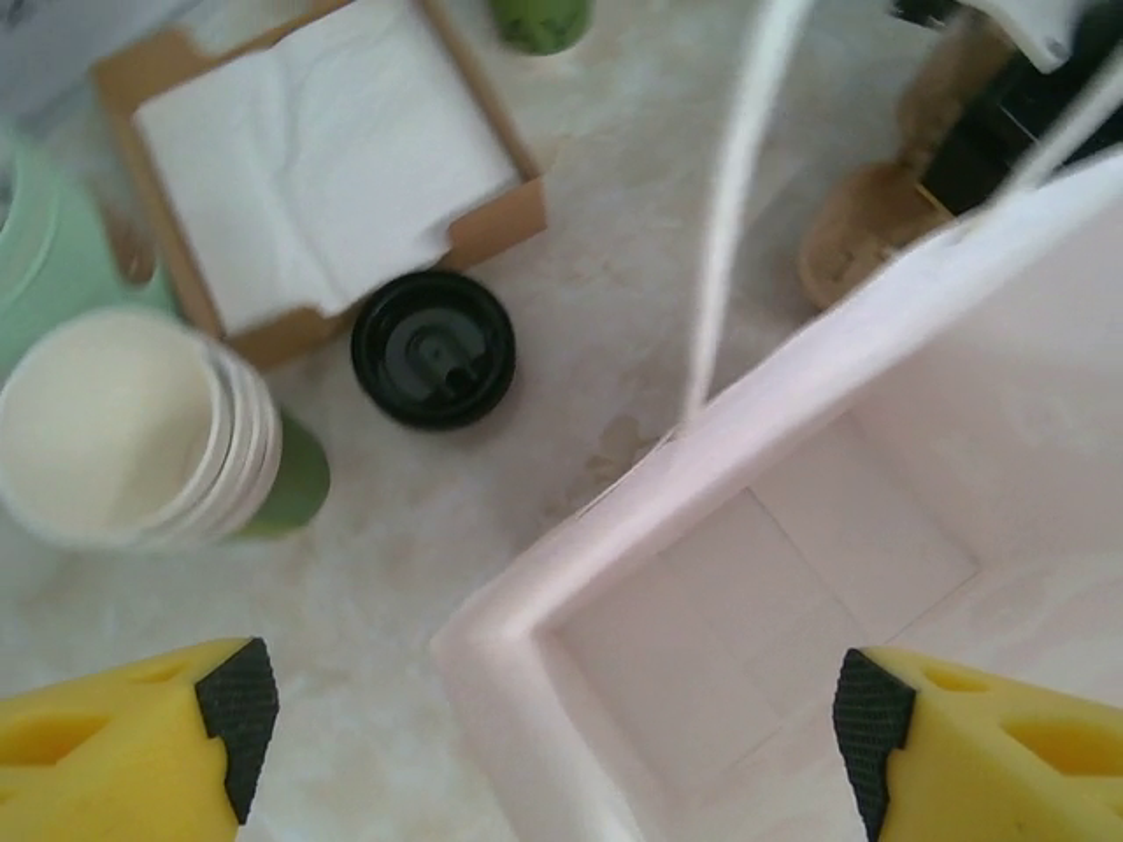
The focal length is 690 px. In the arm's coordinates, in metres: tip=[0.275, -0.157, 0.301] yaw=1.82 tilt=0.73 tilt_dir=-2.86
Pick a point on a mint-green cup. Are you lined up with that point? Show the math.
Mint-green cup: at (44, 246)
Where the gripper would land if it went straight down: (573, 635)
Offset right in the picture ≈ -0.223 m
Offset up in the picture ≈ 0.160 m
Picture right, in the arm's axes = (cos(yaw), sin(yaw)) = (cos(1.82), sin(1.82)) = (-0.247, 0.969)
Picture up, in the arm's axes = (-sin(yaw), cos(yaw)) = (-0.969, -0.247)
Move = offset right × picture right + offset up × picture up = -0.223 × (-0.247, 0.969) + 0.160 × (-0.969, -0.247) = (-0.100, -0.256) m
New position = tip + move = (0.275, -0.157) + (-0.100, -0.256) = (0.175, -0.413) m
Length of the move = √((-0.100)² + (-0.256)²) = 0.275 m
Lined up (within 0.02 m)? 0.275 ≥ 0.02, so no
